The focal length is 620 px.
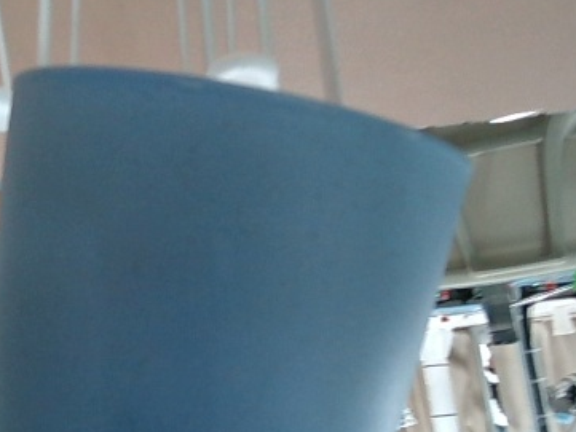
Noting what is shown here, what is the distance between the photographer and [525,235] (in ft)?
3.672

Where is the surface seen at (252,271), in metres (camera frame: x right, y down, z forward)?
(-0.004, 0.007, 0.077)

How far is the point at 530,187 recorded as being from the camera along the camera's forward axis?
3.771 ft

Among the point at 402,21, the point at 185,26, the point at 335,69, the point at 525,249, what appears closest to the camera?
the point at 185,26

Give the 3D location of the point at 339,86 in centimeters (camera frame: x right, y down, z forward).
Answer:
(4.0, -10.5, 52.5)

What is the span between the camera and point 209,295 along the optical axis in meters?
0.077

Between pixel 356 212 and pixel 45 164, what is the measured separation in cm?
4.1

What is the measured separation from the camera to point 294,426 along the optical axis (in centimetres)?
8.4

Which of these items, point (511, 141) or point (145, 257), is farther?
point (511, 141)

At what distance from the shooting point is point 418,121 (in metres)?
0.640

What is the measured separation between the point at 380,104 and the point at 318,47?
137 millimetres

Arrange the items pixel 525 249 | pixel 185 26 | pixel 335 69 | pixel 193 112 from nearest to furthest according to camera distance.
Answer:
pixel 193 112 < pixel 185 26 < pixel 335 69 < pixel 525 249

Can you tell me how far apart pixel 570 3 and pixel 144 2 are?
0.980ft

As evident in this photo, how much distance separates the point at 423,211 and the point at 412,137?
0.011m

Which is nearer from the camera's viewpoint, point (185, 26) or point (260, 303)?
point (260, 303)

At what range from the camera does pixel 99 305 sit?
7.7 centimetres

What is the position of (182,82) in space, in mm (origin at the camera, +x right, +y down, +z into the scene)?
(-12, -16, 73)

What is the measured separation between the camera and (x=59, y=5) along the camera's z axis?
365 millimetres

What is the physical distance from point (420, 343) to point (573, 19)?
1.523ft

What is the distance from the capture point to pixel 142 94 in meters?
0.073

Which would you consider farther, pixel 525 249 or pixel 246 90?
pixel 525 249

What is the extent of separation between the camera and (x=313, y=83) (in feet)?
1.720

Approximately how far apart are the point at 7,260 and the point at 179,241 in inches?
1.12
